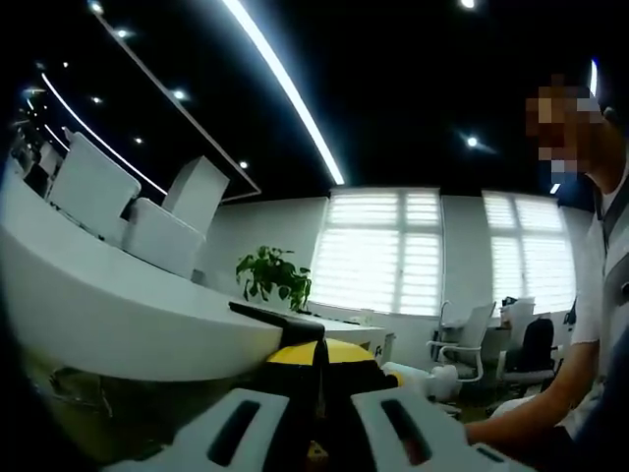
- What is the range offset of the point at x=172, y=198 behind the point at x=310, y=117? In meters, please.
= 0.66
- From where the camera stands, is the point at x=207, y=188 or the point at x=366, y=121 closer?
= point at x=366, y=121
- Which of the point at x=246, y=158 and the point at x=432, y=382 is the camera farther from?
= point at x=246, y=158
- Quick one: depth of the point at x=449, y=241? In meters, please.
= 2.21
- need distance the point at x=207, y=188 to the point at x=172, y=198
In meters, please.
= 0.61
